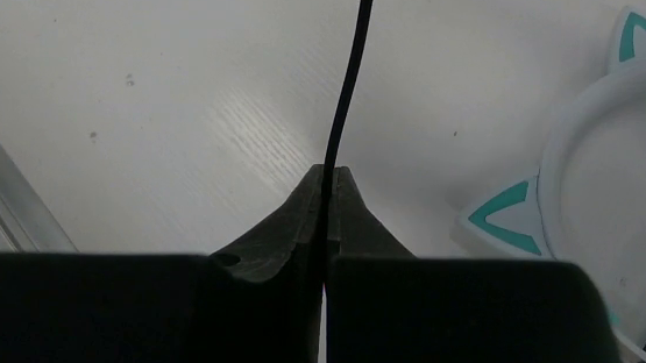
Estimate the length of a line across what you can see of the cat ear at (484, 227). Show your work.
Real span ~ 4.8 cm
Endpoints: (451, 234), (540, 217)
Span in the image = sqrt((540 - 451)**2 + (234 - 217)**2) = 91 px
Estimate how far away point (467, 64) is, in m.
0.282
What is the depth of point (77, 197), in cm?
26.3
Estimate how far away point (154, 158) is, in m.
0.269
